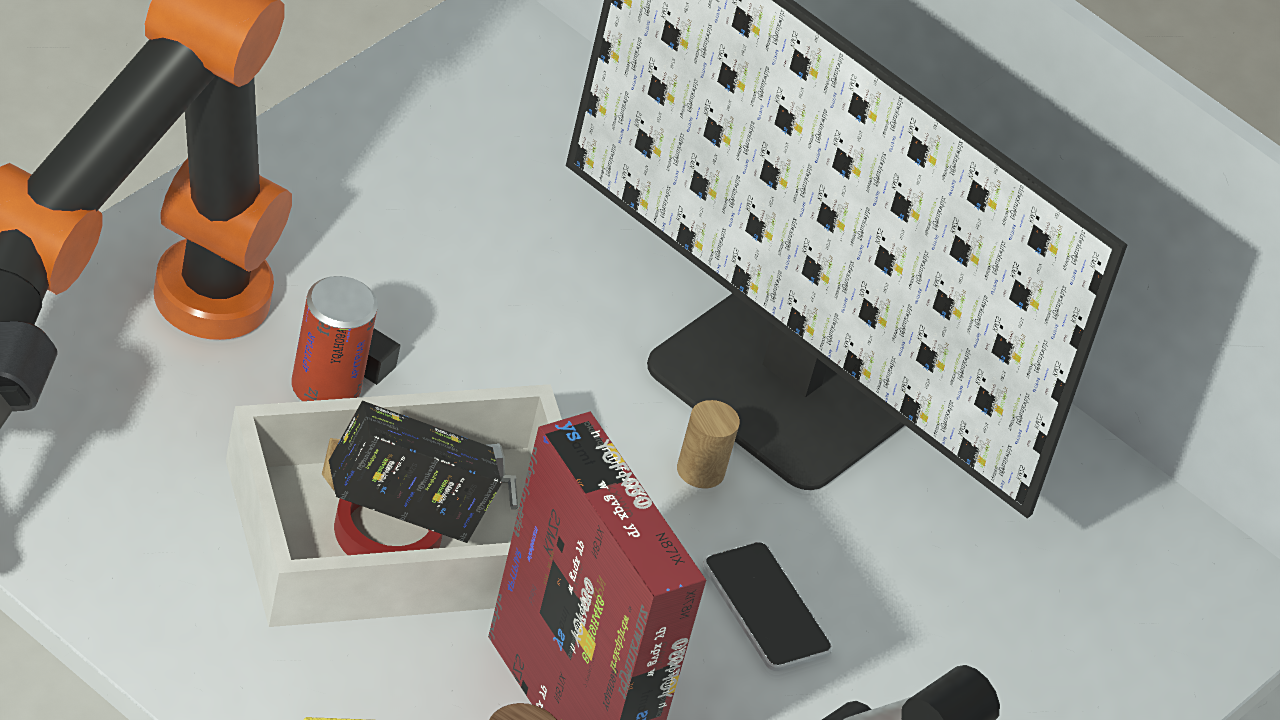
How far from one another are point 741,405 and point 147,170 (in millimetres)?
1297

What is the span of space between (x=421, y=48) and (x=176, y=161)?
886 millimetres

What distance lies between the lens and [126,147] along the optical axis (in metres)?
4.366

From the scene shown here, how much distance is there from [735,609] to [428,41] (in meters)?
0.777

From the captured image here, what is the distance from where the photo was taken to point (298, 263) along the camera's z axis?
4.783 metres

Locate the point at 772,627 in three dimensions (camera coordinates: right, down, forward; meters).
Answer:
(0.121, 0.245, 4.561)

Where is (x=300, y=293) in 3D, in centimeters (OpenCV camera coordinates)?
(-32.4, -6.3, 475.6)

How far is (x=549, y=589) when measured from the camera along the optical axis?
436.5cm

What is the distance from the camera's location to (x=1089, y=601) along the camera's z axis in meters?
4.664

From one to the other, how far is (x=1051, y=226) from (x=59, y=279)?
2.880ft

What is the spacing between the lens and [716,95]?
4.626 meters

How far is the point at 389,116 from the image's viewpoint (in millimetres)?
4943

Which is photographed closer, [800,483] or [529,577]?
[529,577]

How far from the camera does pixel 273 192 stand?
4.608 metres

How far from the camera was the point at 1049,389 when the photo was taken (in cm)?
450.9

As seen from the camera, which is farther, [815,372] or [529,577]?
[815,372]
